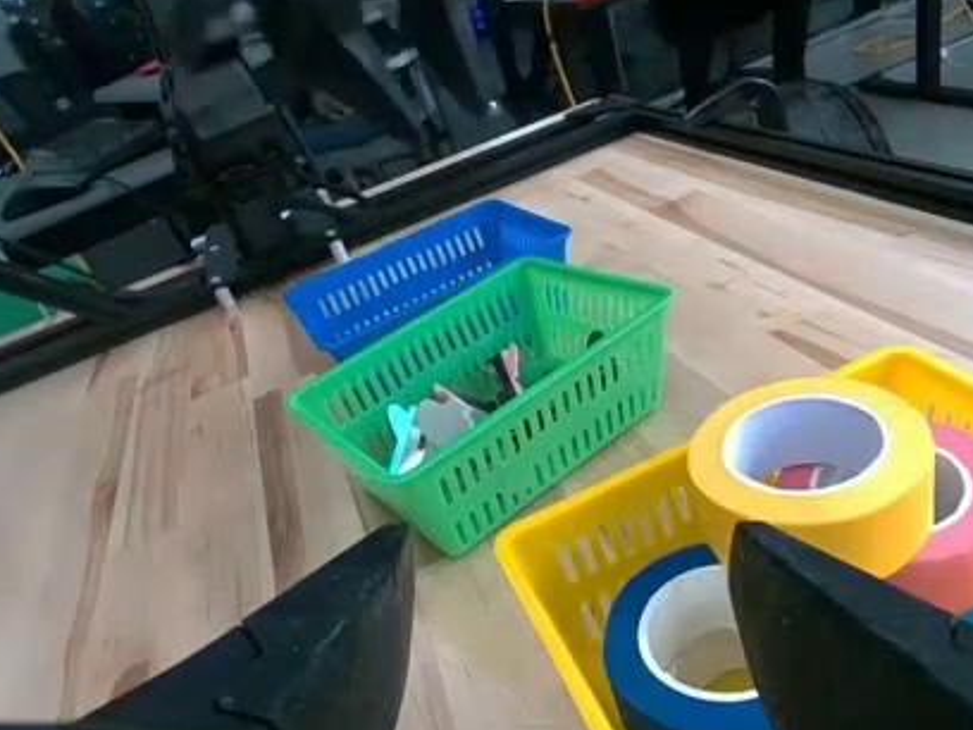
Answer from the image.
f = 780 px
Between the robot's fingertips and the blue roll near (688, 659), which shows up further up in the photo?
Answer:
the robot's fingertips
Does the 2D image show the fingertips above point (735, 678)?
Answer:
yes
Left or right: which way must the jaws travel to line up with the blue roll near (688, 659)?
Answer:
right
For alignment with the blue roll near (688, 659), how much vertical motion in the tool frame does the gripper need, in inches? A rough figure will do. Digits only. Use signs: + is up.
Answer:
-3
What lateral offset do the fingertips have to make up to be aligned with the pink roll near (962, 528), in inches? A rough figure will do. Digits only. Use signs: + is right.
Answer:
4
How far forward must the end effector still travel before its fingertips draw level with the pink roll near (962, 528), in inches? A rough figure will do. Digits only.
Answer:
3
